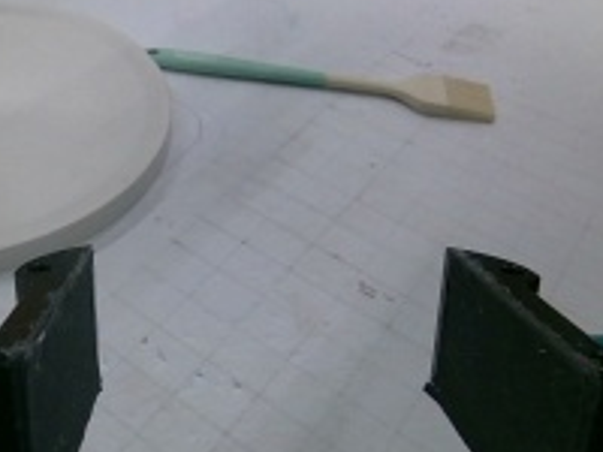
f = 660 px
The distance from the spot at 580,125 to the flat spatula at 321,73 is 148 mm.
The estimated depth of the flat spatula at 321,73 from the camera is 382 mm.
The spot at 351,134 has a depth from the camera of 356 mm.
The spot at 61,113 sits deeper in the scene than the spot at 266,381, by 73 mm.
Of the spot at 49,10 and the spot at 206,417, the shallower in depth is the spot at 206,417.
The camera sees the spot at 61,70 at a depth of 336 mm.
